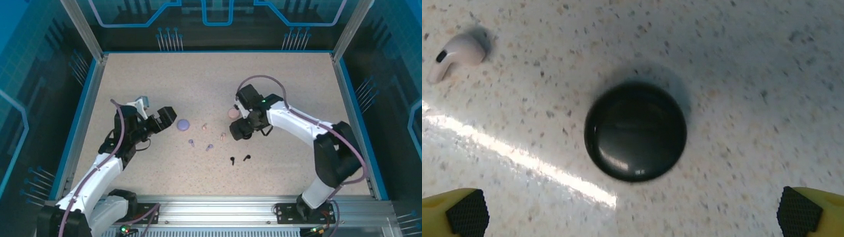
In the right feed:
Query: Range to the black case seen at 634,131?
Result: 5.4 inches
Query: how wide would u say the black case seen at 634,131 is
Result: 1.9 inches
